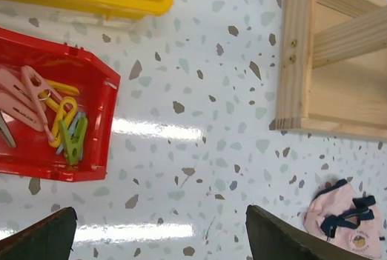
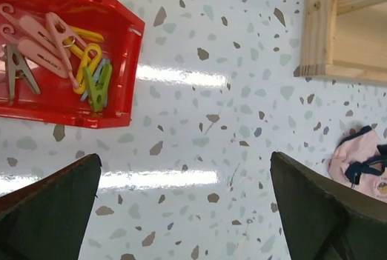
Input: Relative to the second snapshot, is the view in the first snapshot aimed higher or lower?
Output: higher
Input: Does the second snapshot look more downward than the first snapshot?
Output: yes
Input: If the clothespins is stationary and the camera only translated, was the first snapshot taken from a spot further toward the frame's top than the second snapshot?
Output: yes
